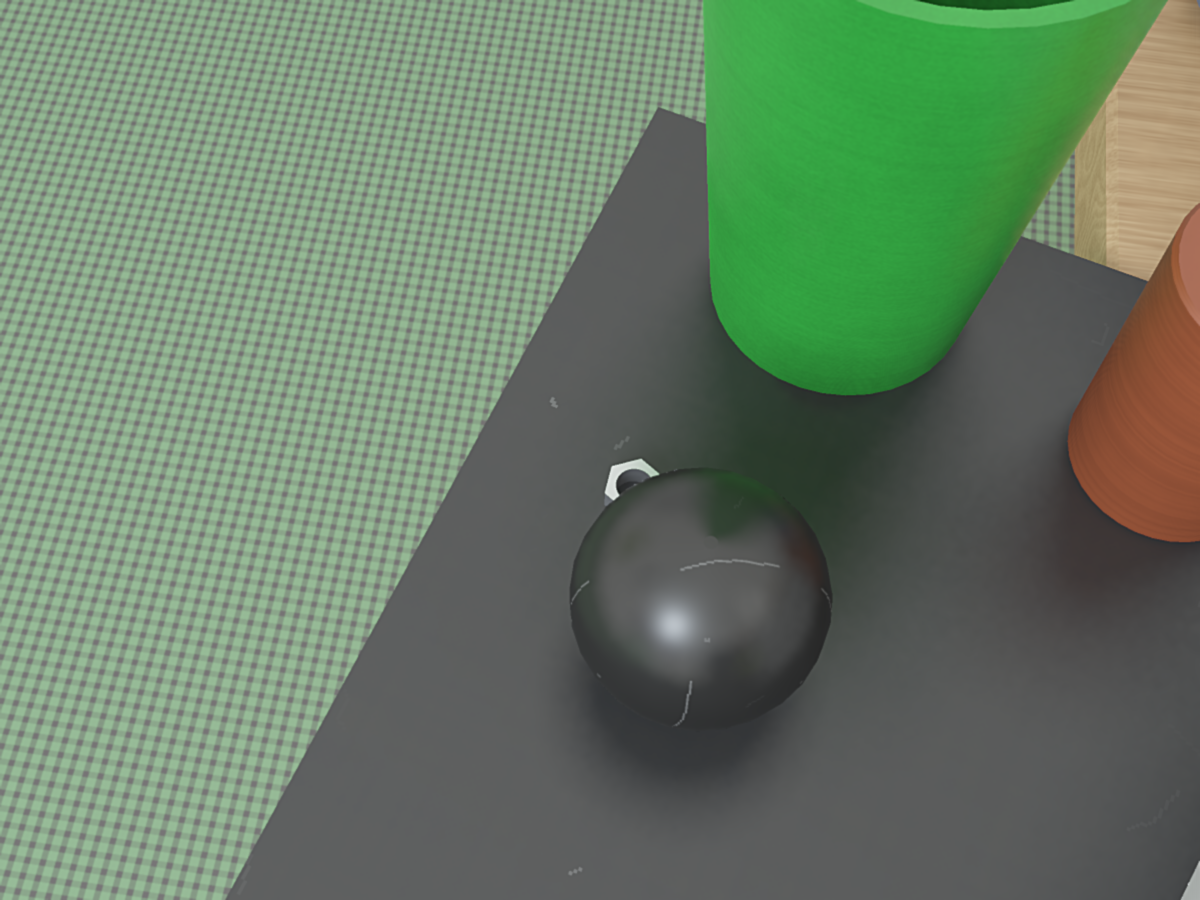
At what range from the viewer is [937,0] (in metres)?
0.285

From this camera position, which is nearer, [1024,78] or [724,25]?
[1024,78]

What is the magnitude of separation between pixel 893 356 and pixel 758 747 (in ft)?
0.246

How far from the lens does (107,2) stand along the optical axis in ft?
3.774

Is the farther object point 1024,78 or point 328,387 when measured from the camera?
point 328,387

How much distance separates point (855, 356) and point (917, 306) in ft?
0.065

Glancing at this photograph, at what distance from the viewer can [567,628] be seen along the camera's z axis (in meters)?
0.284

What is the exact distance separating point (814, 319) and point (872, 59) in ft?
0.243

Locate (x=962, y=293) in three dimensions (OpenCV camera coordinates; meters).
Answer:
(0.062, -0.027, 0.278)

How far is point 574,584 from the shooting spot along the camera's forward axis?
0.848 feet

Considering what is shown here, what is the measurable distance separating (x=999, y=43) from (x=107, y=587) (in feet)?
2.674

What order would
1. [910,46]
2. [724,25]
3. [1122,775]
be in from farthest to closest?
[1122,775] > [724,25] > [910,46]

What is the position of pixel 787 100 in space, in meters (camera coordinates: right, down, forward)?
(0.027, -0.050, 0.233)

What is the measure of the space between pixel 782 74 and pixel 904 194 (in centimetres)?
2.8

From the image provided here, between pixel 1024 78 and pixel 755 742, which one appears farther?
pixel 755 742

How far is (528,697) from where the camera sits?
0.911ft

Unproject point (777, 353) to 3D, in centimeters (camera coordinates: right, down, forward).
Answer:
(3.3, -1.8, 30.1)

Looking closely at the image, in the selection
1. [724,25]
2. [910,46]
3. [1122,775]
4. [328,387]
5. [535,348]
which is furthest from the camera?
[328,387]

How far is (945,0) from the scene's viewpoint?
0.285m

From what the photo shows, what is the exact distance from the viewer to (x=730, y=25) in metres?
0.234

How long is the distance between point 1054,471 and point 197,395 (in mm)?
775

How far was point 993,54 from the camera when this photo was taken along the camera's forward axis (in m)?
0.210

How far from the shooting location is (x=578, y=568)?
0.258 metres
